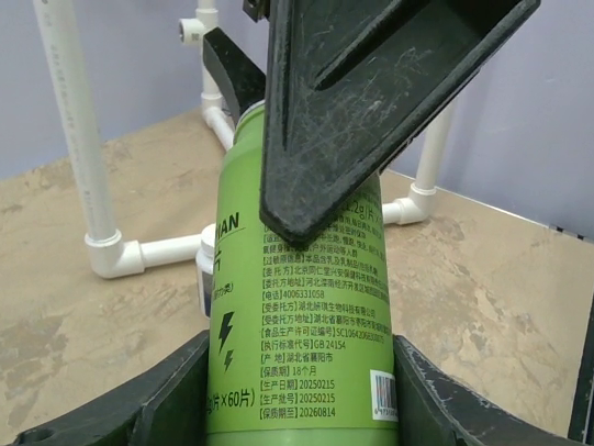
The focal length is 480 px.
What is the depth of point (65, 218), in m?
0.554
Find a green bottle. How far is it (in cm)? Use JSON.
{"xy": [301, 400], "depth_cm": 10.2}
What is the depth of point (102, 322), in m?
0.434
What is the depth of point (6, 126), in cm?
60.1
